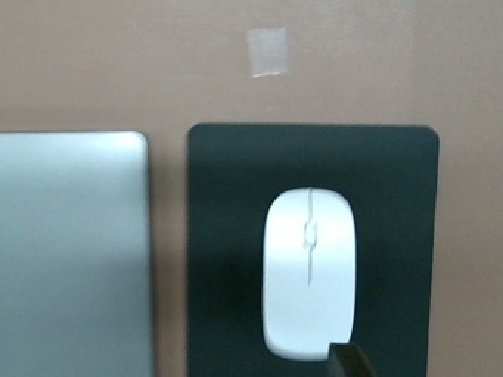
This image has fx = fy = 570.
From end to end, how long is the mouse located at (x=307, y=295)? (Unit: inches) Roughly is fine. I make the mouse located at (x=307, y=295) about 5 inches.
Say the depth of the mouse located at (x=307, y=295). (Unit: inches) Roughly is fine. 14 inches or so.
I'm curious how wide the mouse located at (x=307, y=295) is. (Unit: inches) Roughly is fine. It measures about 2 inches.
